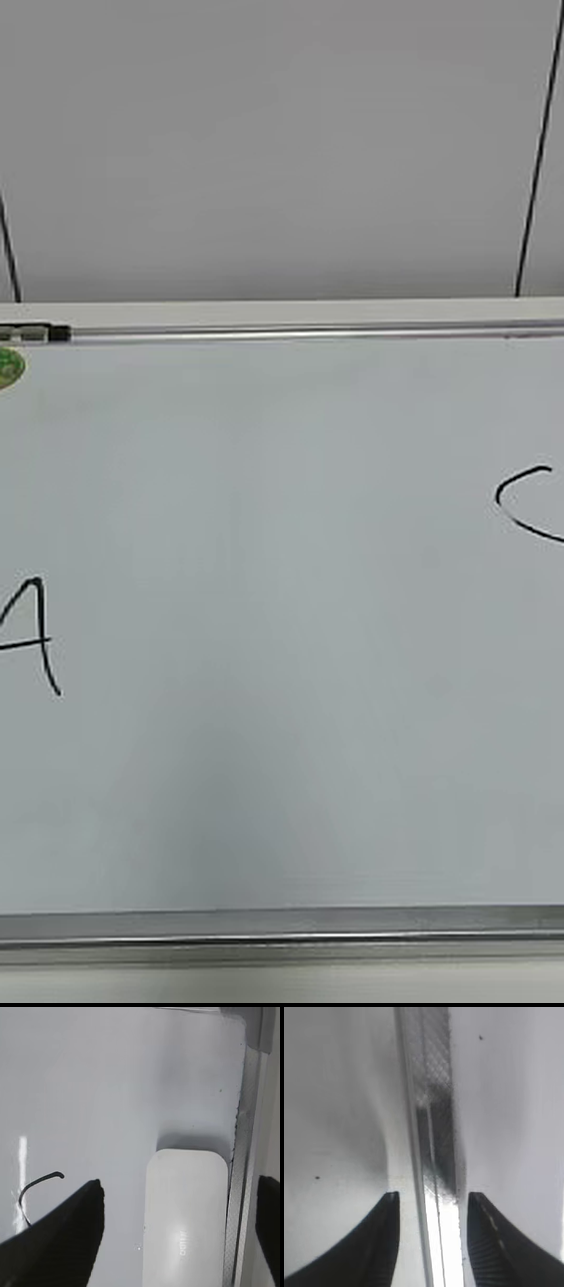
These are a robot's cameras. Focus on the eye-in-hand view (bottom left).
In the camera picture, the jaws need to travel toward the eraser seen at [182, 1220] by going down.
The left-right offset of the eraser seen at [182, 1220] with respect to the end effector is 0.5cm right.
